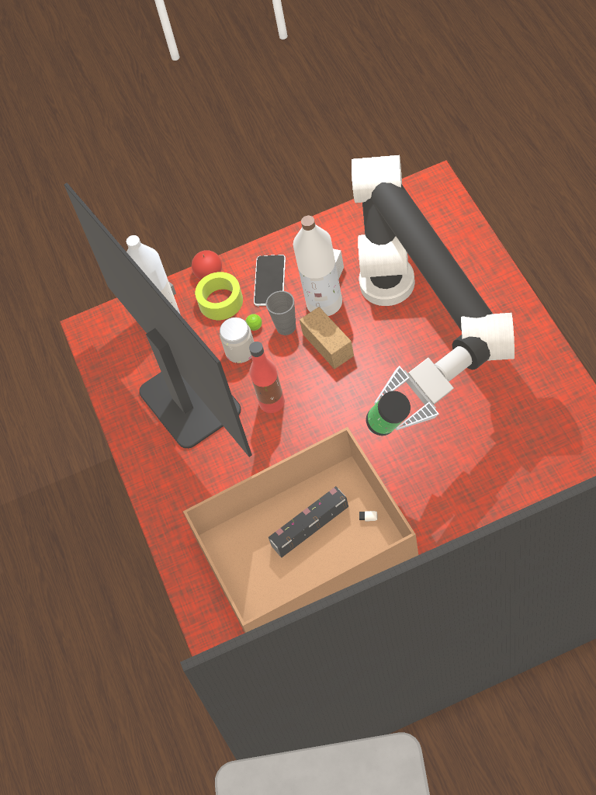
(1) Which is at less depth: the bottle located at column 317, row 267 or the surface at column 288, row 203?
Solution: The bottle located at column 317, row 267
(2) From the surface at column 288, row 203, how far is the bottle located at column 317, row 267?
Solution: Around 120 cm
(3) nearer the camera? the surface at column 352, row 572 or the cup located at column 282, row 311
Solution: The surface at column 352, row 572
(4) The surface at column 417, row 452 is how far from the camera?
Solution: Around 298 cm
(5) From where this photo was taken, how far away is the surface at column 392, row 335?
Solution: Around 315 cm
